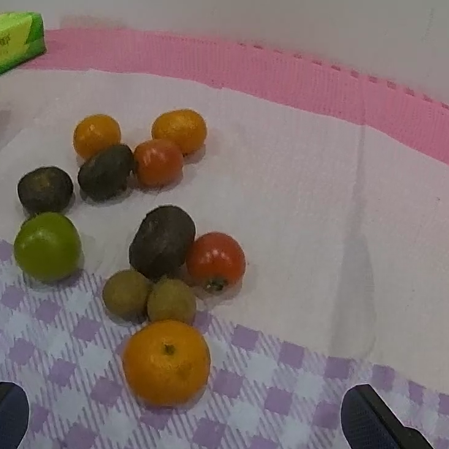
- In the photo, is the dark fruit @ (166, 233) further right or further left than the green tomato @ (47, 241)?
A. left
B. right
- B
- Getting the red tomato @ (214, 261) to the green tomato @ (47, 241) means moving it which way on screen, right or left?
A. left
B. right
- A
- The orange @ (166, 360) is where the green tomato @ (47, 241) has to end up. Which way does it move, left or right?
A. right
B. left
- A
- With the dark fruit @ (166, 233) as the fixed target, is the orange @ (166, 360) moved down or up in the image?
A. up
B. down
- A
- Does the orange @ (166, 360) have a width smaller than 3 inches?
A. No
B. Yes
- B
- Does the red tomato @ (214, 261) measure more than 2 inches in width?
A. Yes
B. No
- B
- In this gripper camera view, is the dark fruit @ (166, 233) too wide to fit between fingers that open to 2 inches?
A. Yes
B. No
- B
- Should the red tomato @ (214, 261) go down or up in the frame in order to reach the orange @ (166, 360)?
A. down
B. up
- A
